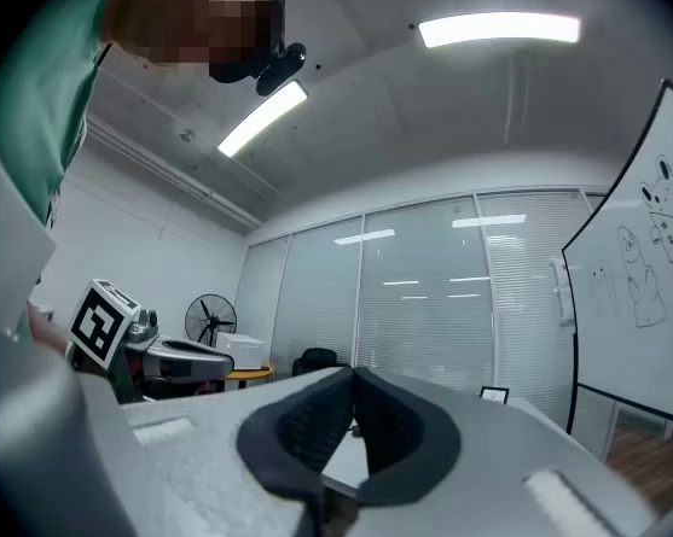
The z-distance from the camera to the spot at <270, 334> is 2116 millimetres.
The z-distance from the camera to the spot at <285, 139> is 2532 millimetres.
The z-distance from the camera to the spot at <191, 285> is 2402 millimetres.
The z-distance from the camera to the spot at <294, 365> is 1486 millimetres.
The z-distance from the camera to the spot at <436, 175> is 1651 millimetres.
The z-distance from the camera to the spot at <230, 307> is 2522 millimetres.
